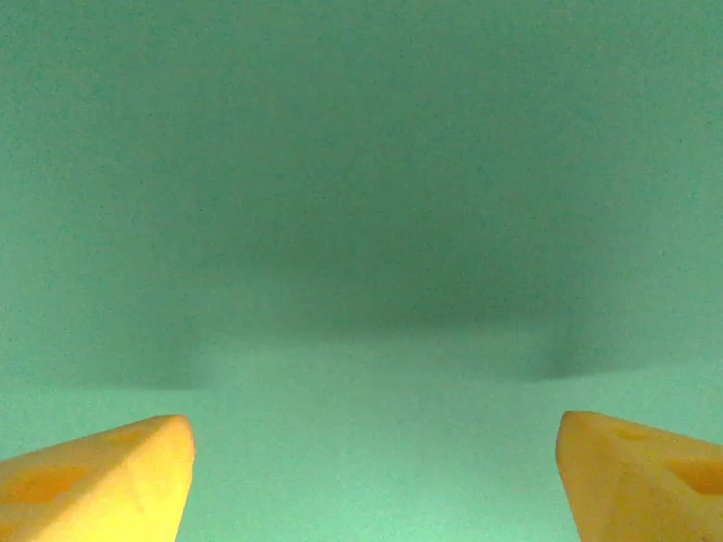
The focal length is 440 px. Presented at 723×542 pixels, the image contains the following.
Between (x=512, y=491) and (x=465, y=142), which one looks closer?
(x=465, y=142)

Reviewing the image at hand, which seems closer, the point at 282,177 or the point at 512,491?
the point at 282,177

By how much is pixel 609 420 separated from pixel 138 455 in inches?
3.31

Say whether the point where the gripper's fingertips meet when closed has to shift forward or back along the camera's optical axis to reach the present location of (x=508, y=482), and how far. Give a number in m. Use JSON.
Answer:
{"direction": "forward", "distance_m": 0.024}

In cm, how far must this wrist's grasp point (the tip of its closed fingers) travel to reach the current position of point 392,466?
2.7

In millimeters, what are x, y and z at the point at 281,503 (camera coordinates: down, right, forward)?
(62, -23, 119)

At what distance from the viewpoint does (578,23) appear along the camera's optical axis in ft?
0.26

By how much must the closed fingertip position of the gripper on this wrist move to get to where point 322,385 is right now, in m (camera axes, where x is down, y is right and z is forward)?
(-0.008, -0.012, 0.012)

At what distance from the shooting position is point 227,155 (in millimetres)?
86

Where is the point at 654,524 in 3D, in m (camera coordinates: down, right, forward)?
(0.036, 0.041, 0.062)

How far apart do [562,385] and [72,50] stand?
12.3 cm

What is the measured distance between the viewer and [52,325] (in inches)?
3.90

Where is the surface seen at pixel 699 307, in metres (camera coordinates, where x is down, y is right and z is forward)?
(0.008, 0.075, 0.098)

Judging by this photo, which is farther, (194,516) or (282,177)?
(194,516)

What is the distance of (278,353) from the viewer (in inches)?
4.02

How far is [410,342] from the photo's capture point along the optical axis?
10.1cm

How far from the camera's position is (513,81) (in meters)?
0.08

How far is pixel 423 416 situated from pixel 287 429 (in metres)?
0.03

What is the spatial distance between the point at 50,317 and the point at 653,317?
0.14 m

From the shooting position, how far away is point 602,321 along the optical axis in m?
0.10

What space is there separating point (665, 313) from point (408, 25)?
8.3cm

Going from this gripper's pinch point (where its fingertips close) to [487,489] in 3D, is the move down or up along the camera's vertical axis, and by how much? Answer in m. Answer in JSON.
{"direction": "down", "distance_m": 0.023}

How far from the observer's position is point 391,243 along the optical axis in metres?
0.09

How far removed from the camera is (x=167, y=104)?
0.08m
